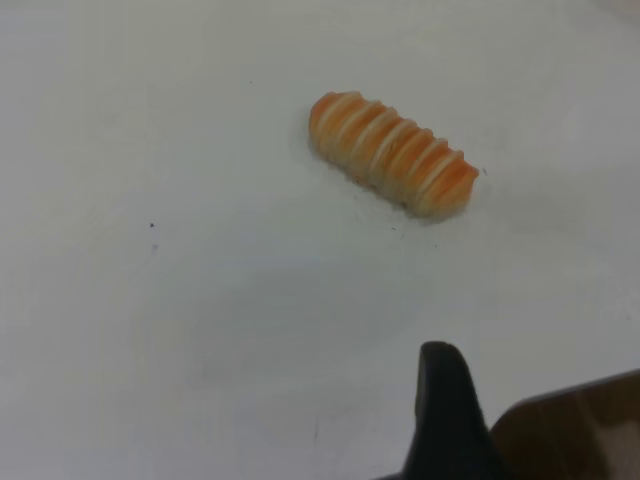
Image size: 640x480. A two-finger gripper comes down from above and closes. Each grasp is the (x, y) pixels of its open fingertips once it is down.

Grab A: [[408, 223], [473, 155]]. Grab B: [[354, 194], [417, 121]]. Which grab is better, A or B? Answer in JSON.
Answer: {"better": "B", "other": "off_balance"}

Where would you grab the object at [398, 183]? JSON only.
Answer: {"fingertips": [[382, 204], [403, 114]]}

